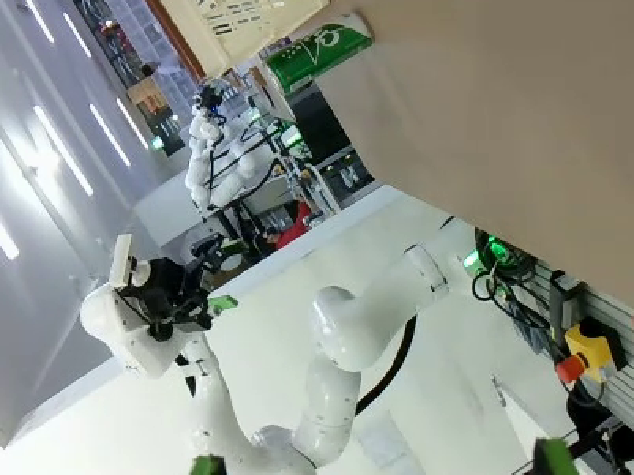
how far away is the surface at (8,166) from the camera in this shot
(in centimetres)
~350.3 centimetres
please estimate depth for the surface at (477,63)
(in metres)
~0.475 metres
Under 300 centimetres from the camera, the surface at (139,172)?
no
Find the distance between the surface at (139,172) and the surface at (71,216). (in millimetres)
~2699 millimetres
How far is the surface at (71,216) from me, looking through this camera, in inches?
~161.5 inches
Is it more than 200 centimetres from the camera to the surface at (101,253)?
yes
